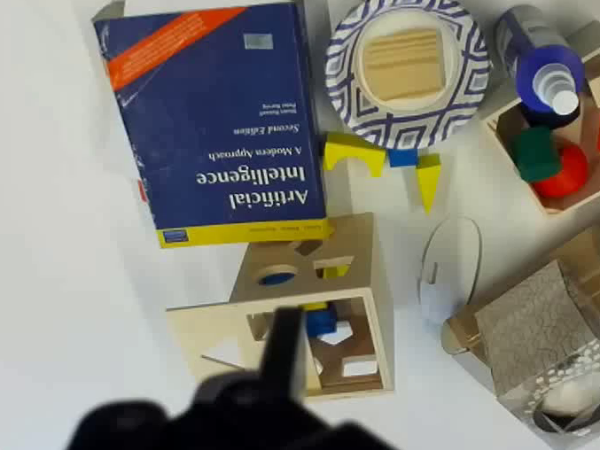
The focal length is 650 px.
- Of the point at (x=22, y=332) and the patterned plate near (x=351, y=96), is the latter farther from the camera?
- no
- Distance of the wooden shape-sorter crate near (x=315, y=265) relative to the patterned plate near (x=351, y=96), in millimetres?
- 169 millimetres
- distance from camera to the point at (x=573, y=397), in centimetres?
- 60.1 centimetres
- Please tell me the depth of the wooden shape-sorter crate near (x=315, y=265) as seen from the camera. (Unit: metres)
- 0.648 metres
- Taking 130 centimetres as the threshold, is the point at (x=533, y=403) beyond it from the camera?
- no
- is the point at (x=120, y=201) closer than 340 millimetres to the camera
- no
